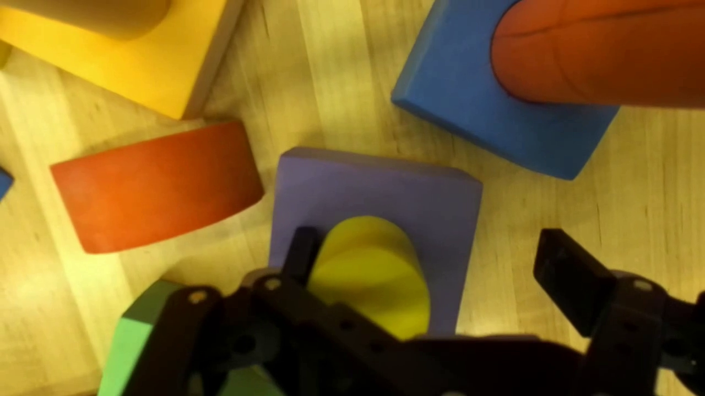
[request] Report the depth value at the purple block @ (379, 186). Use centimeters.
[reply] 15.1 centimeters
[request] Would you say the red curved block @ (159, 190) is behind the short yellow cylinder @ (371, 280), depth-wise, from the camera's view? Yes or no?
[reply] yes
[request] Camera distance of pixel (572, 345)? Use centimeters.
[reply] 21.7 centimeters
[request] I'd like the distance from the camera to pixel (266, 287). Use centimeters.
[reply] 11.1 centimeters
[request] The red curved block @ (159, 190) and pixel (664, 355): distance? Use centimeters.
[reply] 16.7 centimeters
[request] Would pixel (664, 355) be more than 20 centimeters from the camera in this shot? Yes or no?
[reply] no
